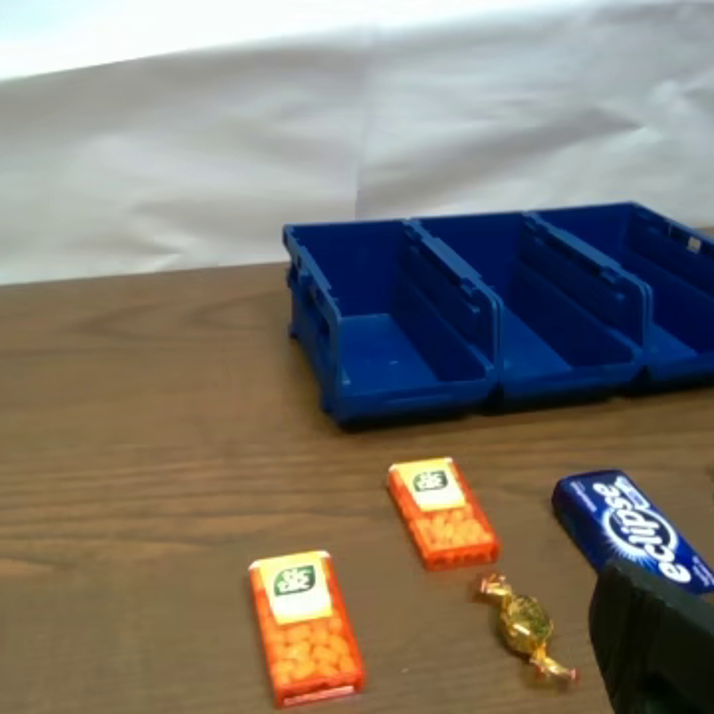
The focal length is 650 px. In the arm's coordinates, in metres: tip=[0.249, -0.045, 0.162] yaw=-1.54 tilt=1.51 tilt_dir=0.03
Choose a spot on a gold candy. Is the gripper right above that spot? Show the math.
Gold candy: pixel (526, 625)
Going straight down, the gripper lands: below the picture
Offset right in the picture ~ 0.102 m
Offset up in the picture ~ 0.118 m
Picture right, in the arm's axes = (cos(yaw), sin(yaw)) = (cos(-1.54), sin(-1.54)) = (0.031, -1.000)
Picture up, in the arm's axes = (-sin(yaw), cos(yaw)) = (1.000, 0.031)
Move = offset right * picture right + offset up * picture up = 0.102 * (0.031, -1.000) + 0.118 * (1.000, 0.031) = (0.121, -0.098) m
New position = tip + move = (0.249, -0.045) + (0.121, -0.098) = (0.370, -0.143) m
Length of the move = sqrt(0.121**2 + (-0.098)**2) = 0.156 m
Lined up (within 0.02 m)? 0.156 >= 0.02, so no
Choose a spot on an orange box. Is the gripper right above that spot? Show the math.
Orange box: pixel (306, 627)
Going straight down, the gripper lands: below the picture
Offset right in the picture ~ 0.010 m
Offset up in the picture ~ 0.114 m
Picture right, in the arm's axes = (cos(yaw), sin(yaw)) = (cos(-1.54), sin(-1.54)) = (0.031, -1.000)
Picture up, in the arm's axes = (-sin(yaw), cos(yaw)) = (1.000, 0.031)
Move = offset right * picture right + offset up * picture up = 0.010 * (0.031, -1.000) + 0.114 * (1.000, 0.031) = (0.114, -0.006) m
New position = tip + move = (0.249, -0.045) + (0.114, -0.006) = (0.363, -0.051) m
Length of the move = sqrt(0.114**2 + (-0.006)**2) = 0.114 m
Lined up (within 0.02 m)? 0.114 >= 0.02, so no
